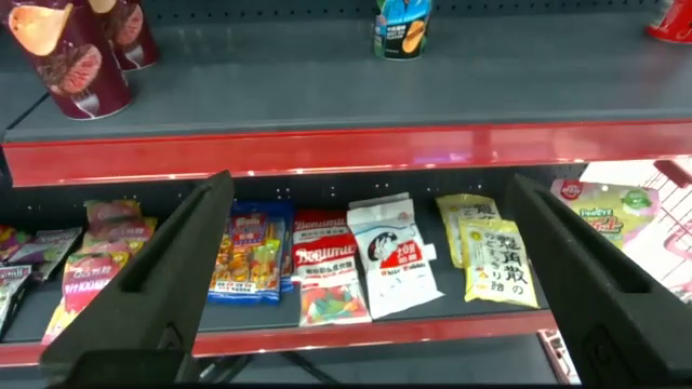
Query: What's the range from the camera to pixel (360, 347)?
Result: approx. 982 millimeters
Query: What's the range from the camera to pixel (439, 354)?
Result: approx. 974 millimeters
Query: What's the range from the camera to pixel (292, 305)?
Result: approx. 641 millimeters
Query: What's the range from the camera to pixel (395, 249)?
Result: approx. 679 millimeters
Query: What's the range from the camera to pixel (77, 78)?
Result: approx. 313 millimeters
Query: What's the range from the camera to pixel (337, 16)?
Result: approx. 535 millimeters
